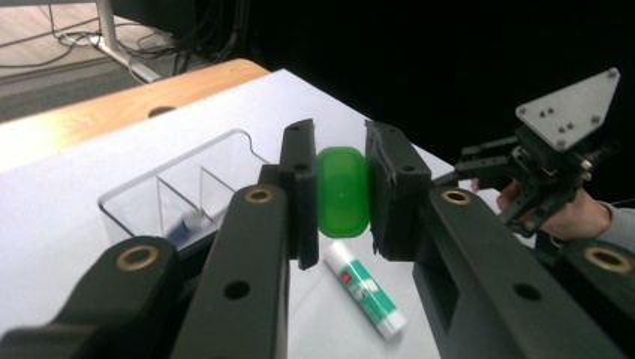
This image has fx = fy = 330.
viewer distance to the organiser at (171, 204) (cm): 24.6
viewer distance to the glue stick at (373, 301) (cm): 28.8
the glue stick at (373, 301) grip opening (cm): 2.3
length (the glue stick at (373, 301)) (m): 0.094
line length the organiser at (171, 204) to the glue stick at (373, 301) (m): 0.189
